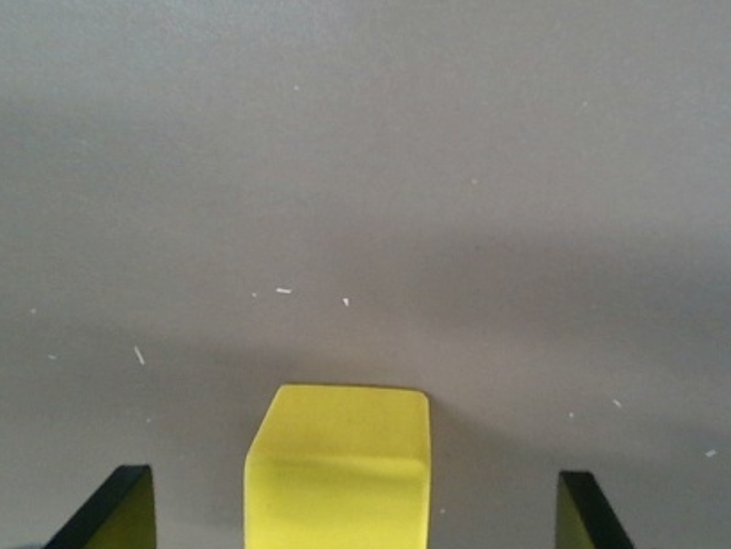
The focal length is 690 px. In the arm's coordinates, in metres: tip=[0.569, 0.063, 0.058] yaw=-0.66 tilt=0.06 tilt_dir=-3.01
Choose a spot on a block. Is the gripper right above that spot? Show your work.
Block: at (336, 500)
Going straight down, the gripper lands at: (362, 487)
Error right in the picture: about -0.006 m
Error up in the picture: about -0.004 m
Picture right, in the arm's axes = (cos(yaw), sin(yaw)) = (cos(-0.66), sin(-0.66)) = (0.790, -0.613)
Picture up, in the arm's axes = (-sin(yaw), cos(yaw)) = (0.613, 0.790)
Move = error right * picture right + error up * picture up = -0.006 * (0.790, -0.613) + (-0.004) * (0.613, 0.790) = (-0.007, 0.001) m
Goal = tip + move = (0.569, 0.063) + (-0.007, 0.001) = (0.562, 0.064) m
Length of the move = sqrt((-0.007)^2 + 0.001^2) = 0.007 m
Lined up (within 0.02 m)? 0.007 < 0.02, so yes
